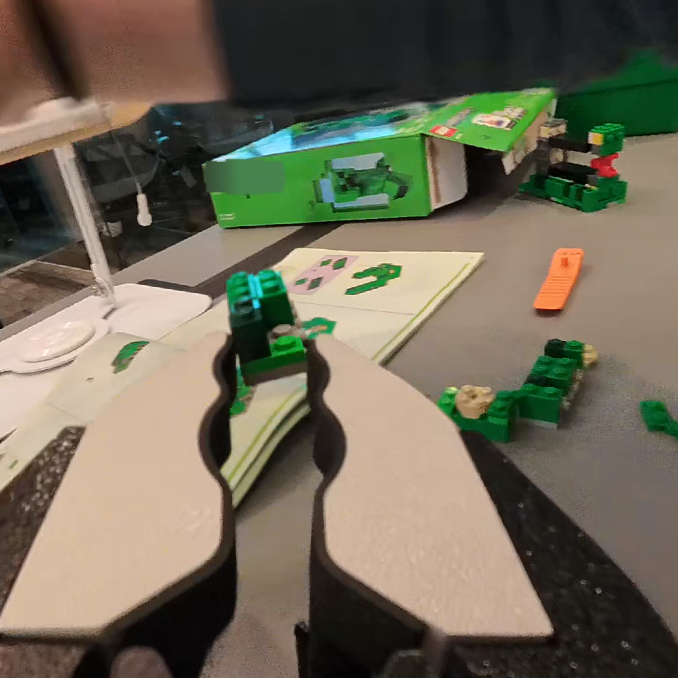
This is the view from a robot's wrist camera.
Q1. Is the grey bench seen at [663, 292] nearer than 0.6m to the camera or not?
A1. yep

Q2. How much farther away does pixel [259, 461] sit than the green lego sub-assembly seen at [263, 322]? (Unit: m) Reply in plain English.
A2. It's 0.110m farther away.

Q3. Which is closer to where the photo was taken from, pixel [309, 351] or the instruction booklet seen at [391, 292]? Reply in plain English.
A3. The nearer one is pixel [309, 351].

